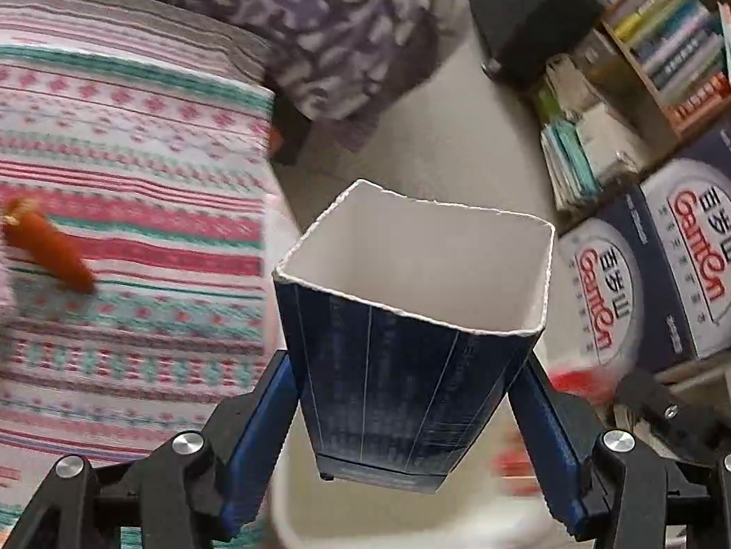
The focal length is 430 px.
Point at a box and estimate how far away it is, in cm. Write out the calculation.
Position in the image: (418, 343)
Opposite edges: (280, 314), (523, 365)
Apparent size = √((523 − 280)² + (365 − 314)²) = 248 px
Physical size ≈ 5.2 cm
Depth = focal length × physical size / apparent size = 430 × 5.2 / 248 = 9.0 cm
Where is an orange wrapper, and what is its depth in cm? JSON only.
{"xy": [53, 245], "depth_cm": 17.7}
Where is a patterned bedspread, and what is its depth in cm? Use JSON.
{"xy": [111, 105], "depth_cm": 24.8}
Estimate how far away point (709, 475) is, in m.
0.06
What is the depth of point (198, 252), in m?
0.24
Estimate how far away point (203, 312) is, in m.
0.23
